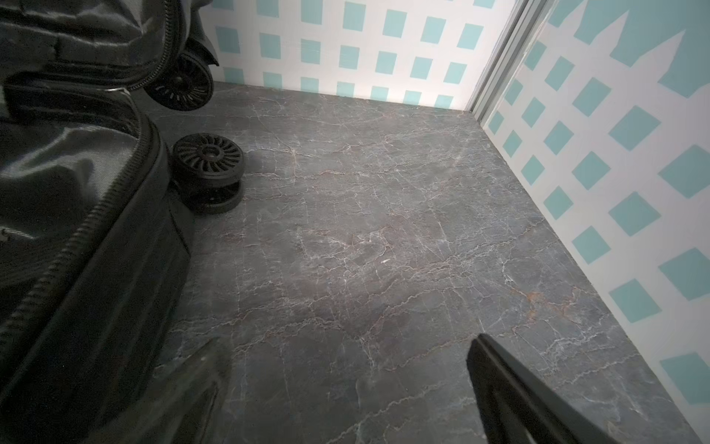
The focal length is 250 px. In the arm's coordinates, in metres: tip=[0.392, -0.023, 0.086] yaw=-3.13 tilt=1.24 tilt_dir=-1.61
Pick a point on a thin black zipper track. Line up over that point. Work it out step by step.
Thin black zipper track: pixel (92, 228)
Going straight down, the gripper lands at: (333, 401)
Gap right in the image ≈ -0.102 m
Gap up in the image ≈ 0.031 m
Image right, in the arm's axes = (cos(yaw), sin(yaw)) = (cos(-3.13), sin(-3.13)) = (-1.000, -0.012)
Image up, in the arm's axes = (-sin(yaw), cos(yaw)) = (0.012, -1.000)
Move = gap right * image right + gap up * image up = -0.102 * (-1.000, -0.012) + 0.031 * (0.012, -1.000) = (0.102, -0.030) m
Goal = tip + move = (0.392, -0.023) + (0.102, -0.030) = (0.494, -0.053) m
Distance to move = sqrt(0.102^2 + (-0.030)^2) = 0.106 m
Lined up to begin with (within 0.02 m)? 0.106 >= 0.02, so no
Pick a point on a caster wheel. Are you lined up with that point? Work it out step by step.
Caster wheel: pixel (183, 88)
Going straight down, the gripper lands at: (333, 401)
Gap right in the image ≈ -0.140 m
Gap up in the image ≈ 0.180 m
Image right, in the arm's axes = (cos(yaw), sin(yaw)) = (cos(-3.13), sin(-3.13)) = (-1.000, -0.012)
Image up, in the arm's axes = (-sin(yaw), cos(yaw)) = (0.012, -1.000)
Move = gap right * image right + gap up * image up = -0.140 * (-1.000, -0.012) + 0.180 * (0.012, -1.000) = (0.142, -0.178) m
Goal = tip + move = (0.392, -0.023) + (0.142, -0.178) = (0.534, -0.201) m
Distance to move = sqrt(0.142^2 + (-0.178)^2) = 0.228 m
Lined up (within 0.02 m)? 0.228 >= 0.02, so no
